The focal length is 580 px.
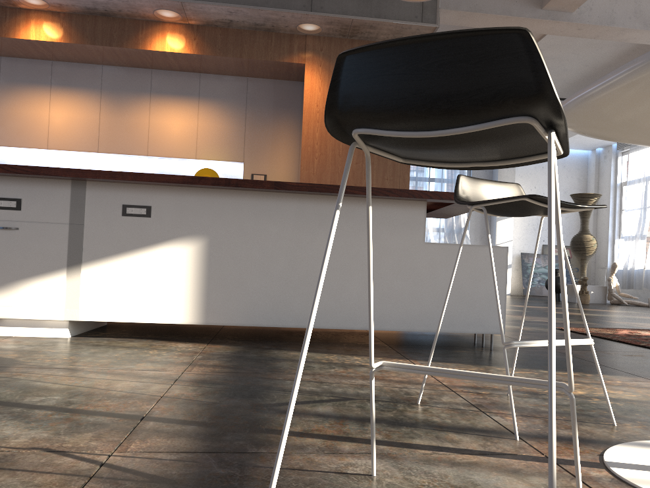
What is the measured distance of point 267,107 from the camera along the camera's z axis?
620cm

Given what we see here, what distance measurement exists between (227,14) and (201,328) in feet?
9.54

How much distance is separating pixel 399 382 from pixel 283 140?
4.18 meters

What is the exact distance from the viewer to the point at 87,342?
10.8 feet

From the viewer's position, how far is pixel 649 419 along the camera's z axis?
6.39 ft

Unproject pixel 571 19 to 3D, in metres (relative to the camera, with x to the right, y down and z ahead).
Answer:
(2.78, -2.52, 6.53)

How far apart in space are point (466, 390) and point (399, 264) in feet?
4.33

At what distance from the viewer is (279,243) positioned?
3502 millimetres

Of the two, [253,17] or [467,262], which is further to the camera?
[253,17]

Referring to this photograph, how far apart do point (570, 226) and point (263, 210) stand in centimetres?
1397

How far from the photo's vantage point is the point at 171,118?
20.0 feet

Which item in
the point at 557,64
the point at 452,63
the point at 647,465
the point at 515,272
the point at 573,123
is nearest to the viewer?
the point at 452,63

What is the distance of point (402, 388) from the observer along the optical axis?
2.32m

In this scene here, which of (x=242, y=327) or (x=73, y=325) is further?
(x=242, y=327)

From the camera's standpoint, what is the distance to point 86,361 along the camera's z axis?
2.69 metres

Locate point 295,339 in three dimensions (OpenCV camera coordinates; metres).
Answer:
(-0.19, 0.62, 3.77)

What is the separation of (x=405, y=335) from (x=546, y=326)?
204 cm

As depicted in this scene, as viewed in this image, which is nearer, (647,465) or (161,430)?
(647,465)

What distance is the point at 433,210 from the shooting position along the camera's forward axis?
4.50m

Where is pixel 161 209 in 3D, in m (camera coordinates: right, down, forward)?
(-0.96, -0.20, 3.45)

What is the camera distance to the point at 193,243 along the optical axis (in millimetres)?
3461

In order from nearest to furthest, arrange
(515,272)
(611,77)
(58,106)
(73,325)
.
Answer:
(611,77) → (73,325) → (58,106) → (515,272)

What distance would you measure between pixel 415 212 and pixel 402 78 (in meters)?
2.70
